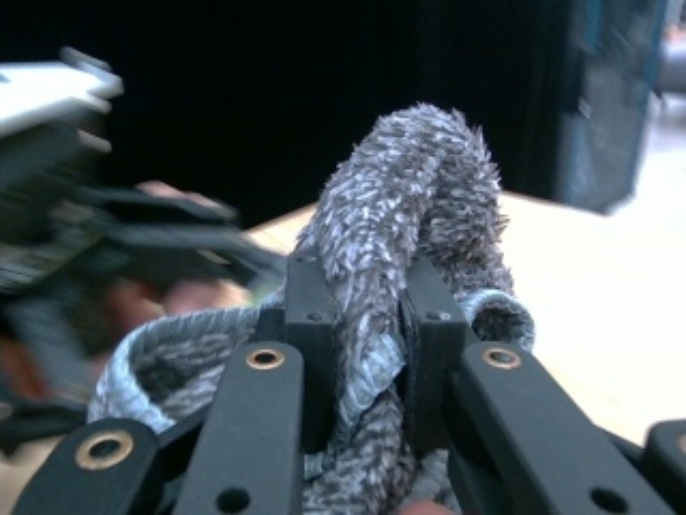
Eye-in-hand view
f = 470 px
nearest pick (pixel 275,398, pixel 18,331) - Pixel 275,398.
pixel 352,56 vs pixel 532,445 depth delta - 127.7 centimeters.
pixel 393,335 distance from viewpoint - 8.4 centimeters.
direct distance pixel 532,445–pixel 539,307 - 35.5 centimeters.
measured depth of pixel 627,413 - 28.7 centimeters.
